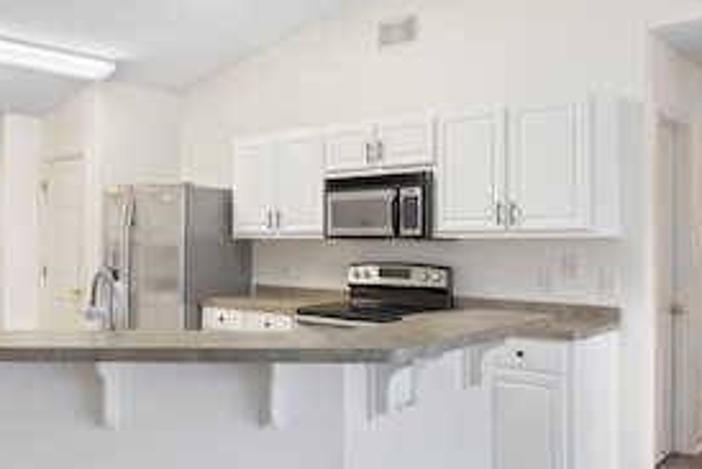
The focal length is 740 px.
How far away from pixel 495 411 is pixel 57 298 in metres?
3.73

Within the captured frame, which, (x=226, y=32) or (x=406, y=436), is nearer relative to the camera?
(x=406, y=436)

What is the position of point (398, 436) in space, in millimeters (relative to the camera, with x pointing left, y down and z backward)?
(-133, 650, -2421)

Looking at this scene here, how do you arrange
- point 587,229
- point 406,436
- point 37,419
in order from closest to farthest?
point 37,419
point 406,436
point 587,229

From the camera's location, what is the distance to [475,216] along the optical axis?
4236mm

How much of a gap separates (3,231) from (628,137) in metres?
4.70

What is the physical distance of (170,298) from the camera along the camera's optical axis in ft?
17.0

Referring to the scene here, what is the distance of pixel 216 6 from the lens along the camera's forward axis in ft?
15.4

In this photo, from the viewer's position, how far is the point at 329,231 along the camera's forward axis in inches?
188

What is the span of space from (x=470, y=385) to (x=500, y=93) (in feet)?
7.34

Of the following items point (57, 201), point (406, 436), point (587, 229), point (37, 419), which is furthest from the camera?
point (57, 201)

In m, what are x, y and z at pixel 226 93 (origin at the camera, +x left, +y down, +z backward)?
(1.02, -1.12, -5.78)

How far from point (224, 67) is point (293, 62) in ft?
2.20

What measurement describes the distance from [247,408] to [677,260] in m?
3.65

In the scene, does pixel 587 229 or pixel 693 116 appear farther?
pixel 693 116

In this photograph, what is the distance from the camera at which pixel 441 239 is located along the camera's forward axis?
469 centimetres

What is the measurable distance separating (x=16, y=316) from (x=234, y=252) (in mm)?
2088

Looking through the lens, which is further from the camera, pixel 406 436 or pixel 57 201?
pixel 57 201

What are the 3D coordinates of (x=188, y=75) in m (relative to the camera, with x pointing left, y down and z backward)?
(1.31, -1.26, -5.70)

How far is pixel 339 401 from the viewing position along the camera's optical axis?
2.16 metres

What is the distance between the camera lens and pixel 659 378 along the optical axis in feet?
15.9

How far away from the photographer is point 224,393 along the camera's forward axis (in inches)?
83.6

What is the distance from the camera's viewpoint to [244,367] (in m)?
2.12
